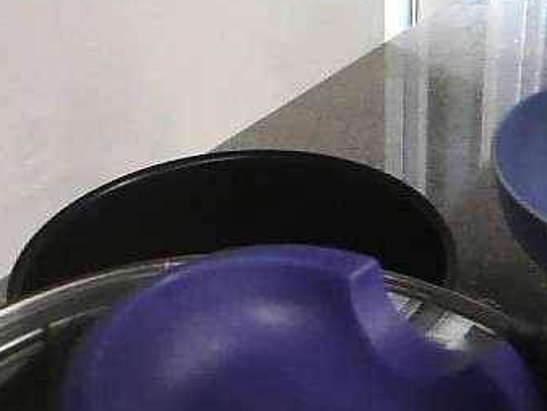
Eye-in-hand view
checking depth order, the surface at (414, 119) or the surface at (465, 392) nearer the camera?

the surface at (465, 392)

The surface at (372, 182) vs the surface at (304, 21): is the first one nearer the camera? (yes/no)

yes

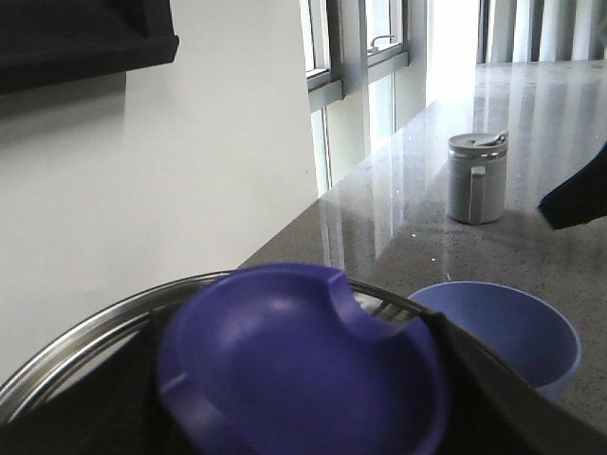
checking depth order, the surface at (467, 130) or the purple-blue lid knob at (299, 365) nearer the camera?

the purple-blue lid knob at (299, 365)

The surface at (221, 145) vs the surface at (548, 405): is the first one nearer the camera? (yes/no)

no

